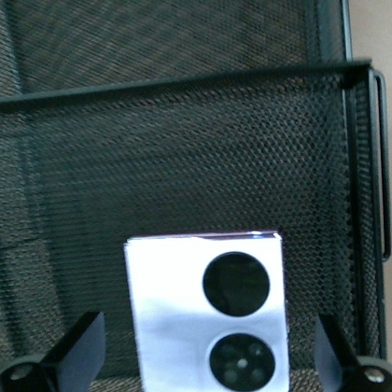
What depth does the camera see the lilac-white folded phone at pixel (207, 325) at in inches?
About 6.8 inches.
In the wrist cam, what up/down offset separates the end effector's pointing axis from the lilac-white folded phone at pixel (207, 325) in inches?
Down 0.2 inches.
What lateral correction lines the TCP up with the lilac-white folded phone at pixel (207, 325) in inches?
Left 0.1 inches.
